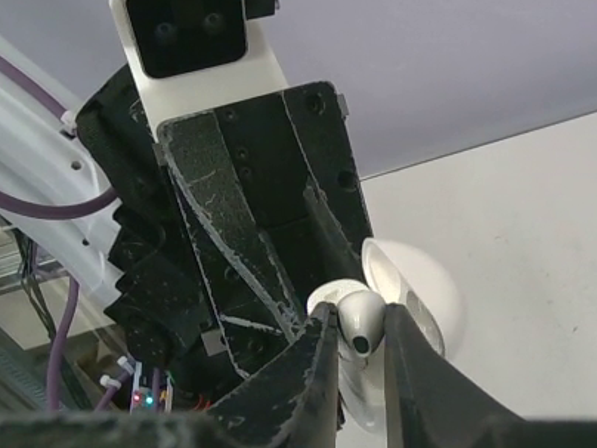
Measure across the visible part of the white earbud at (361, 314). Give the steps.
Physical size ≈ 1.8 cm
Opposite edges: (361, 290), (361, 357)
Size in pixels = 357 − 290 = 67 px
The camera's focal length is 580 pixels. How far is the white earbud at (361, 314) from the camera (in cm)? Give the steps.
Depth = focal length × physical size / size in pixels = 580 × 1.8 / 67 = 15.6 cm
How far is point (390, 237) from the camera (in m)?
0.614
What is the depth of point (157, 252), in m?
0.335
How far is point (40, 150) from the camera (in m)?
0.340
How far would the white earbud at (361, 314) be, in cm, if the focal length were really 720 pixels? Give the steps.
Depth = focal length × physical size / size in pixels = 720 × 1.8 / 67 = 19.3 cm
